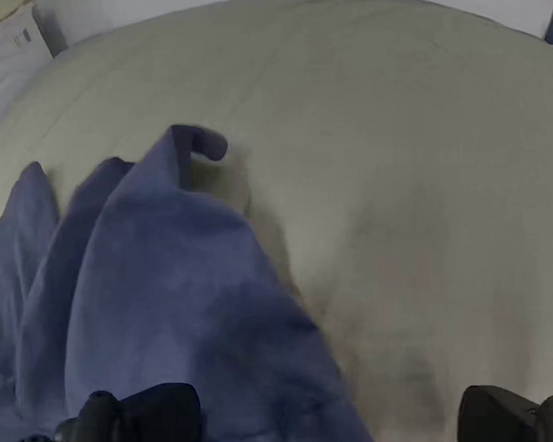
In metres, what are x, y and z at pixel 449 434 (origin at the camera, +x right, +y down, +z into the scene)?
(0.067, 0.086, 0.075)

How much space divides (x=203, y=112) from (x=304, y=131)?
94mm

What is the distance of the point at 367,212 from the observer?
0.462 ft

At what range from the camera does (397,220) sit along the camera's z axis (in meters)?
0.135

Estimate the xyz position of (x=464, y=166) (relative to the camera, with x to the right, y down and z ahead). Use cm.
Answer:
(11.6, -3.9, 14.9)

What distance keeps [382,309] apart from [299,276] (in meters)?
0.041

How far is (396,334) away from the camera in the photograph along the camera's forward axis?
0.341ft

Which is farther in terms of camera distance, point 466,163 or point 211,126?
point 211,126

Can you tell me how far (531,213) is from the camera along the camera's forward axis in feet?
0.396

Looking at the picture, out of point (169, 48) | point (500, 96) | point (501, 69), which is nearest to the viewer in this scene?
point (500, 96)

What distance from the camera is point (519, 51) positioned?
284mm

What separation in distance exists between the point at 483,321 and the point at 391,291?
47mm

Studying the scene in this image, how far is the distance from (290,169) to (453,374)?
13.9cm

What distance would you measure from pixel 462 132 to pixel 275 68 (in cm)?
18.3

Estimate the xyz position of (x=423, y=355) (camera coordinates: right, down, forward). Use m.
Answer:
(0.061, 0.056, 0.096)

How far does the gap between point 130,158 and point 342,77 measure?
0.190 meters

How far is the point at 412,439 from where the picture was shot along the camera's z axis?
0.078 metres

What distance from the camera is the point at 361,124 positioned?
7.22 inches

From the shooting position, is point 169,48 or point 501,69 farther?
point 169,48

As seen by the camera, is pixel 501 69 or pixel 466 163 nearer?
pixel 466 163

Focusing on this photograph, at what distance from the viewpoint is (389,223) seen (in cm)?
13.5

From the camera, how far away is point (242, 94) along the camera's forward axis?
232 mm

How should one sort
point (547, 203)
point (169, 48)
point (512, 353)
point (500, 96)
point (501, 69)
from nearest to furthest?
point (512, 353) → point (547, 203) → point (500, 96) → point (501, 69) → point (169, 48)
